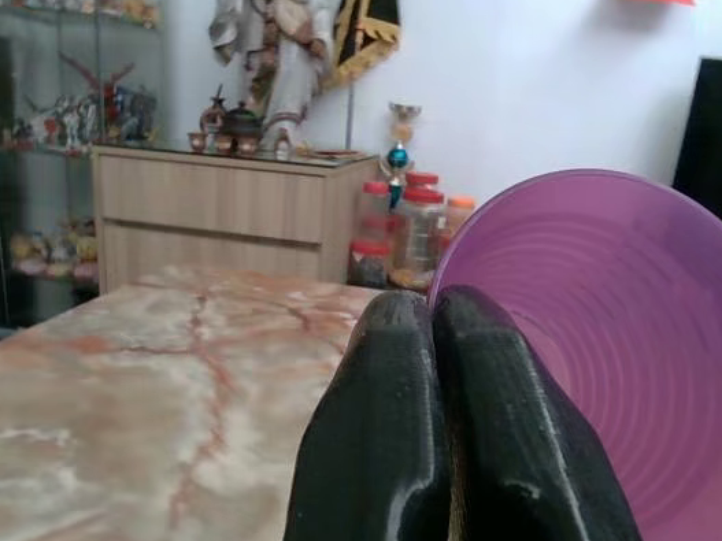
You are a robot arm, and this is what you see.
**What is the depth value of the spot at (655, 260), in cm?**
12.4 cm

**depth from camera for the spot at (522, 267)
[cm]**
14.4 cm

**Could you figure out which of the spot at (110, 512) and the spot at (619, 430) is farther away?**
The spot at (110, 512)

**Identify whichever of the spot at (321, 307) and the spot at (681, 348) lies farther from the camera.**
The spot at (321, 307)

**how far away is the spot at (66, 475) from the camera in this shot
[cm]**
42.7 cm

